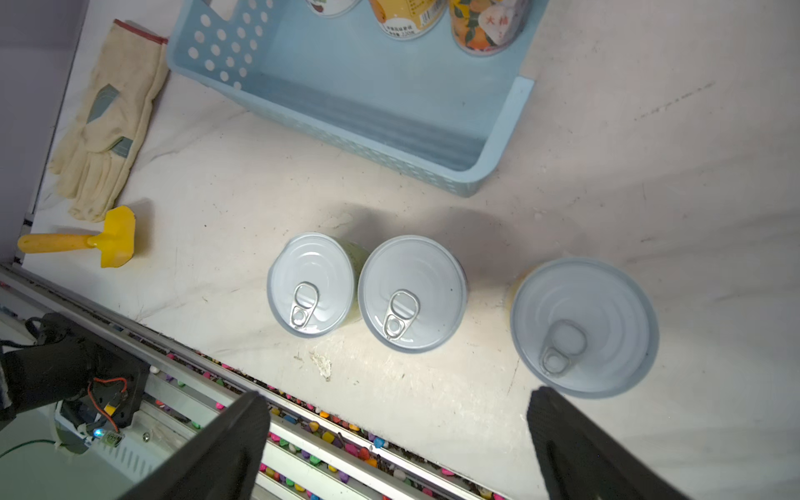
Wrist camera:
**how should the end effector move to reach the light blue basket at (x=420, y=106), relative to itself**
2.1 centimetres right; 7.8 centimetres up; 22.7 centimetres forward

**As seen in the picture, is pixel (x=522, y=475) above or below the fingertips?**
below

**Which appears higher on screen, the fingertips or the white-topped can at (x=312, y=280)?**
the white-topped can at (x=312, y=280)

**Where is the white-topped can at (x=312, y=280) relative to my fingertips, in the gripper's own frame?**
6.5 centimetres left; 3.1 centimetres down; 11.7 centimetres forward

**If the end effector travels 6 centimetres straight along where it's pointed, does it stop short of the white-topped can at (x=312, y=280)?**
yes

